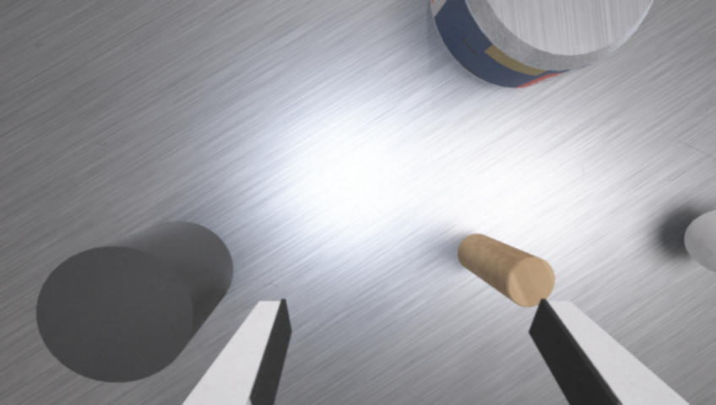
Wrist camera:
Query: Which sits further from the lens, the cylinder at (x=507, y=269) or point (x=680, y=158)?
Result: Point (x=680, y=158)
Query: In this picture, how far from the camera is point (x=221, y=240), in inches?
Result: 5in
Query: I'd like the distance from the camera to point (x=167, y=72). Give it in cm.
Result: 13cm
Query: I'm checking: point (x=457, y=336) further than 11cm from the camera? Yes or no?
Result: Yes
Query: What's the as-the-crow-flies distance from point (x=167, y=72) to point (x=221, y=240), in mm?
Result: 77mm
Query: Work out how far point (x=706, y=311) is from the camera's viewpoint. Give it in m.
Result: 0.18m
